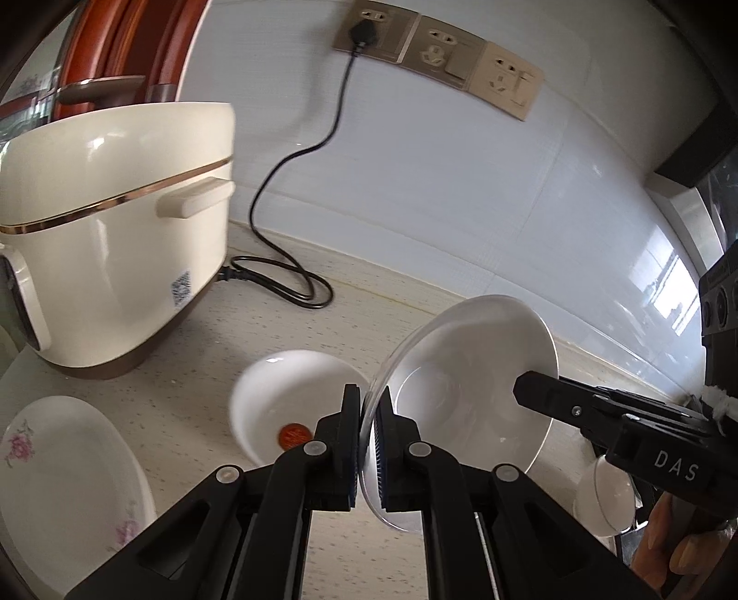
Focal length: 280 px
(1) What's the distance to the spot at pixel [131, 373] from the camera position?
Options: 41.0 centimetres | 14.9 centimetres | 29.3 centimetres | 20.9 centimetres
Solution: 20.9 centimetres
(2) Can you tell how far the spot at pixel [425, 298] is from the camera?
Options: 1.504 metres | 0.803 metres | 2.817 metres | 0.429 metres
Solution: 0.429 metres
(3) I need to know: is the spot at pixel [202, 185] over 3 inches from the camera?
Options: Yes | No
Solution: Yes
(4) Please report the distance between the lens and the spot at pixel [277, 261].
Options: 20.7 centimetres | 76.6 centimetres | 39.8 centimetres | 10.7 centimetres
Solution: 39.8 centimetres
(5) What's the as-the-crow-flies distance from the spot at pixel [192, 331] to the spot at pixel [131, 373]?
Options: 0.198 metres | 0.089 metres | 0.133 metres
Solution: 0.089 metres
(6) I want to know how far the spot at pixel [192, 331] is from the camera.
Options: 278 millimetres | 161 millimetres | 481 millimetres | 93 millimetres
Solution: 278 millimetres
